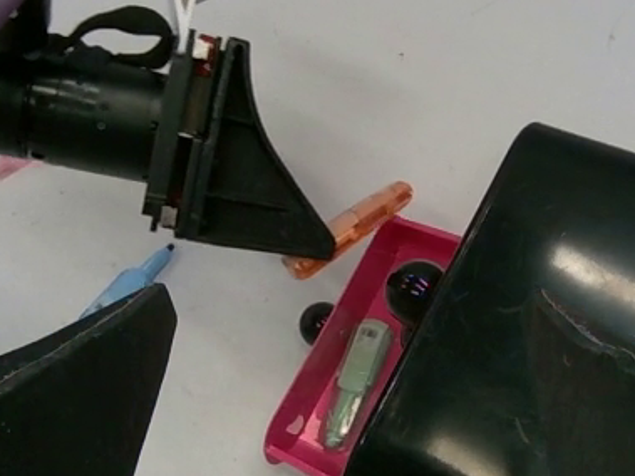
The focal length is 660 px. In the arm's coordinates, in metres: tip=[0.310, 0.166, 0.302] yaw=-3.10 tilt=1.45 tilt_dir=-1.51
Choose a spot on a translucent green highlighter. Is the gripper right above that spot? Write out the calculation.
Translucent green highlighter: pixel (371, 339)
Where the gripper would land: (399, 424)
Offset right in the image ~ -0.036 m
Offset up in the image ~ 0.101 m
Image right, in the arm's axes = (cos(yaw), sin(yaw)) = (cos(-3.10), sin(-3.10)) = (-0.999, -0.042)
Image up, in the arm's axes = (-sin(yaw), cos(yaw)) = (0.042, -0.999)
Move = offset right * image right + offset up * image up = -0.036 * (-0.999, -0.042) + 0.101 * (0.042, -0.999) = (0.040, -0.099) m
New position = tip + move = (0.310, 0.166) + (0.040, -0.099) = (0.350, 0.067) m
Length of the move = sqrt(0.040**2 + (-0.099)**2) = 0.107 m
Lined up (within 0.02 m)? 0.107 >= 0.02, so no
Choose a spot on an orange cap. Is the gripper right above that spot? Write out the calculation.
Orange cap: pixel (367, 213)
Where the gripper would land: (399, 424)
Offset right in the image ~ -0.026 m
Offset up in the image ~ 0.145 m
Image right, in the arm's axes = (cos(yaw), sin(yaw)) = (cos(-3.10), sin(-3.10)) = (-0.999, -0.042)
Image up, in the arm's axes = (-sin(yaw), cos(yaw)) = (0.042, -0.999)
Move = offset right * image right + offset up * image up = -0.026 * (-0.999, -0.042) + 0.145 * (0.042, -0.999) = (0.032, -0.144) m
New position = tip + move = (0.310, 0.166) + (0.032, -0.144) = (0.342, 0.022) m
Length of the move = sqrt(0.032**2 + (-0.144)**2) = 0.148 m
Lined up (within 0.02 m)? 0.148 >= 0.02, so no
